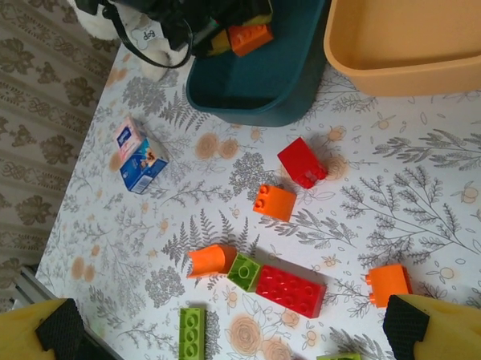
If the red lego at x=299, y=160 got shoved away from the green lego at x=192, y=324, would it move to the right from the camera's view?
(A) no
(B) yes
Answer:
(B)
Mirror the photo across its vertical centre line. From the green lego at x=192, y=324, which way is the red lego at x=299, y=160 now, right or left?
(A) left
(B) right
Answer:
(A)
